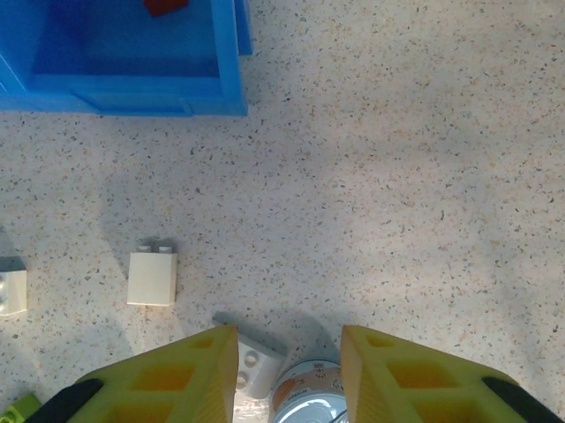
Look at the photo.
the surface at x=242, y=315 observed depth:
10 inches.
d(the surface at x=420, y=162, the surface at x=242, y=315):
7 inches.
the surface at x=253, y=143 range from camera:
11 inches.
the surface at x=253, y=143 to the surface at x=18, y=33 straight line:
6 inches.
